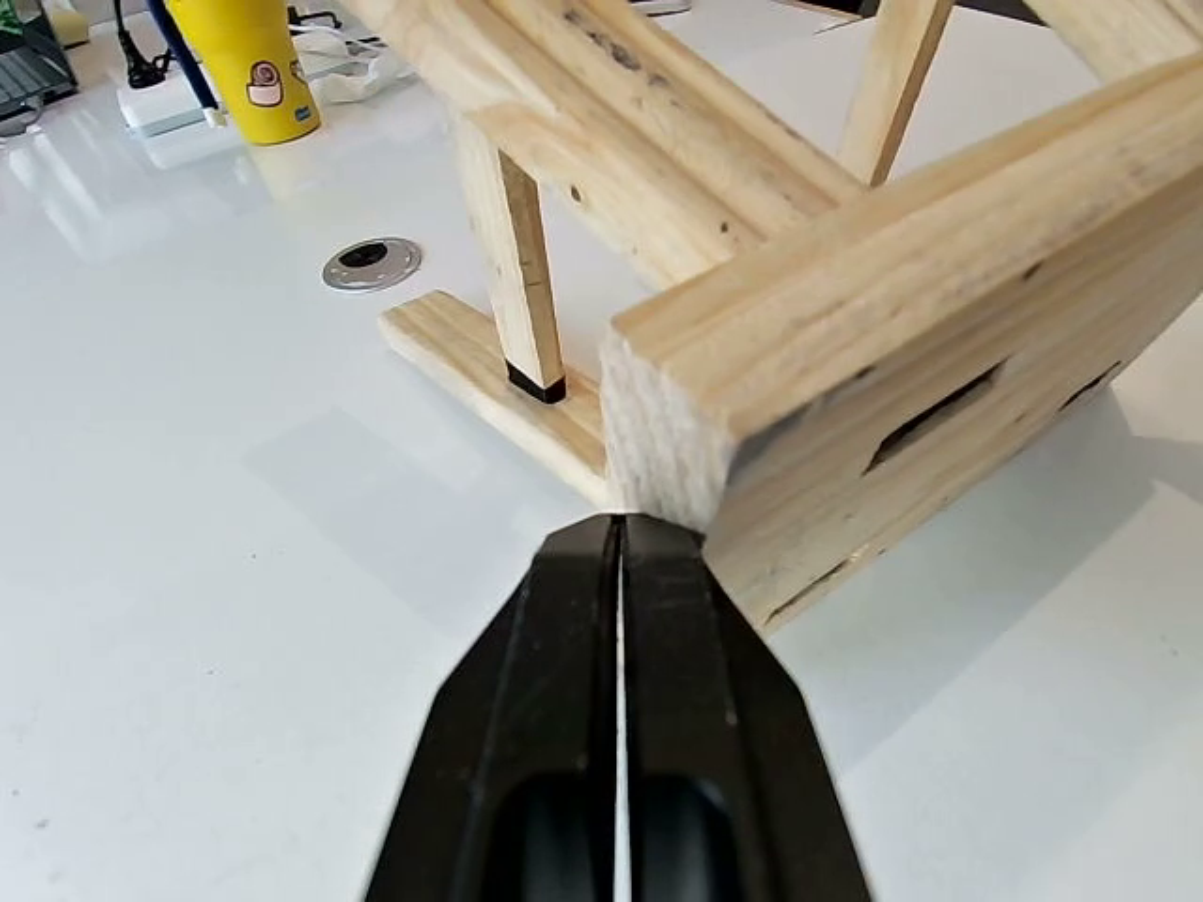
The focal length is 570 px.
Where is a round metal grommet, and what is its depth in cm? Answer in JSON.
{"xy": [373, 264], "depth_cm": 34.4}
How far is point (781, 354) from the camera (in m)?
0.072
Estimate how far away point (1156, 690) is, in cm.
16.5
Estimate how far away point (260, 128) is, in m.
0.479
